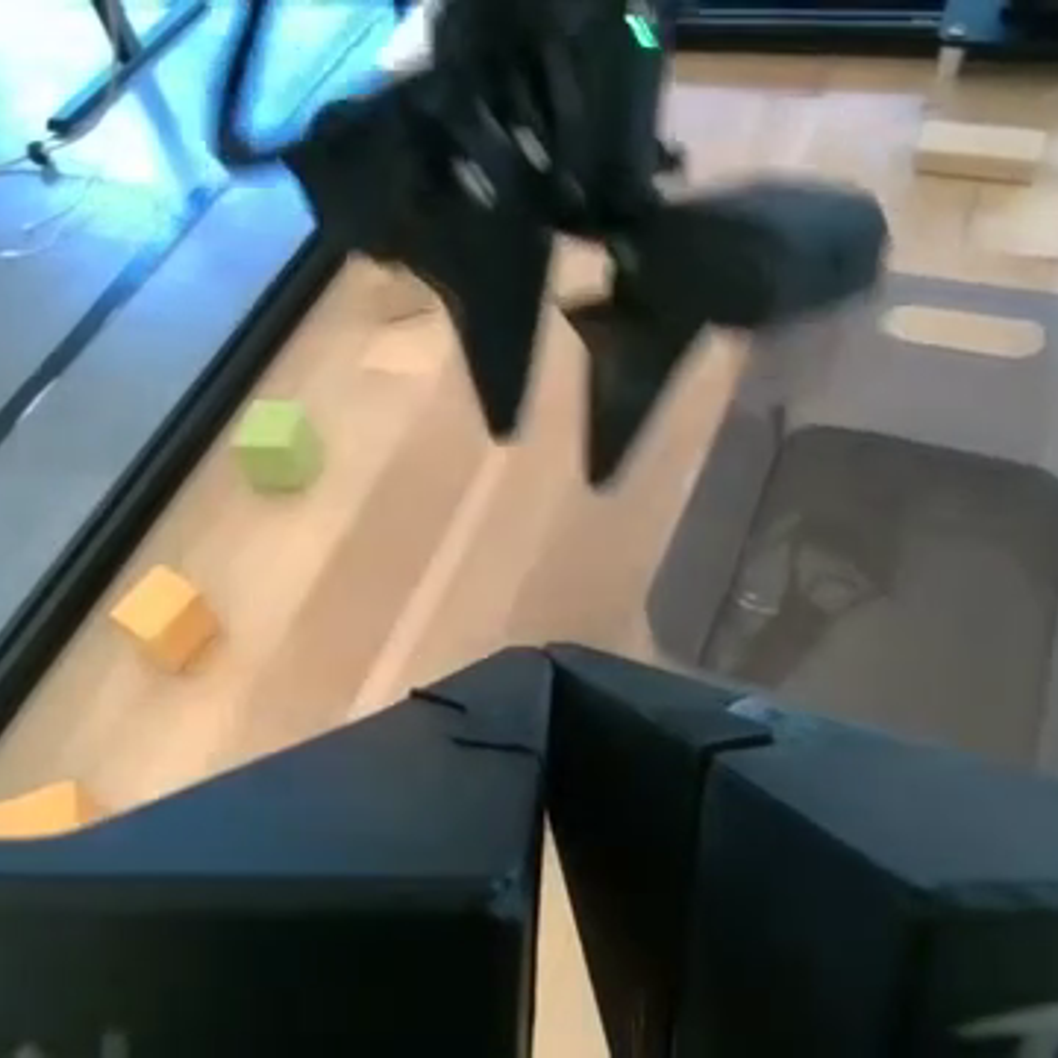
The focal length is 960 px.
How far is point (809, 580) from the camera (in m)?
0.391
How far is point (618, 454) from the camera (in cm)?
31.3
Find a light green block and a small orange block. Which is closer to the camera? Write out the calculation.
Light green block: at (274, 442), depth: about 46.1 cm
Small orange block: at (163, 612), depth: about 41.1 cm
Compare the depths: 41.1 < 46.1
Closer: small orange block
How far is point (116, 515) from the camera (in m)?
0.469
